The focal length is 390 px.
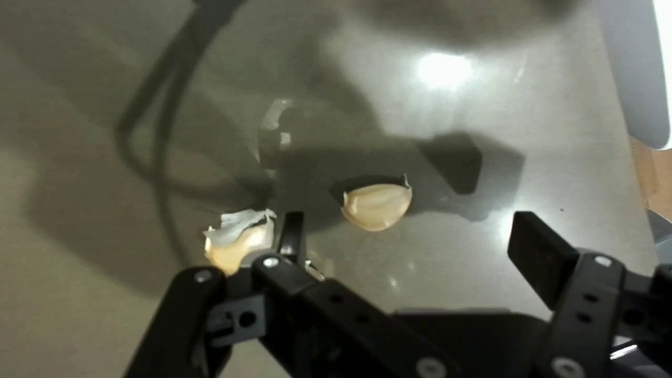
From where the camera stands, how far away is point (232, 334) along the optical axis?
11.4 cm

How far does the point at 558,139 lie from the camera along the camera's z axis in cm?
16.6

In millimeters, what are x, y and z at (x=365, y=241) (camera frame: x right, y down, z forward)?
(13, 24, 185)

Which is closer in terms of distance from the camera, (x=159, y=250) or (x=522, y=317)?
(x=522, y=317)

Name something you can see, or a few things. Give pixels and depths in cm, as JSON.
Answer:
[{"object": "garlic clove", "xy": [376, 208], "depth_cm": 16.9}]

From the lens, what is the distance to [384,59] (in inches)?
5.92

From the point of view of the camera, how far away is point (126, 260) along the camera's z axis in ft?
0.61

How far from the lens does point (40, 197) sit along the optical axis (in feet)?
0.56

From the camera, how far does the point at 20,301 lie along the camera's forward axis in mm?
196

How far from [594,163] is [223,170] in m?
0.16

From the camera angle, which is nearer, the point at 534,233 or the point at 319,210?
the point at 534,233

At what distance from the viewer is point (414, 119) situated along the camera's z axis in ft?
0.53

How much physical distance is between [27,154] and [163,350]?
13.4 cm

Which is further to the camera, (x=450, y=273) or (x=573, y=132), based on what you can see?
(x=450, y=273)

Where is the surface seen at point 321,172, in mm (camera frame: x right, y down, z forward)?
(-7, -8, 170)

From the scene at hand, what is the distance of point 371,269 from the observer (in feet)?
0.63

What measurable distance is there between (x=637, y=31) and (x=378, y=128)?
105 millimetres

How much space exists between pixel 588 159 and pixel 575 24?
0.06 metres
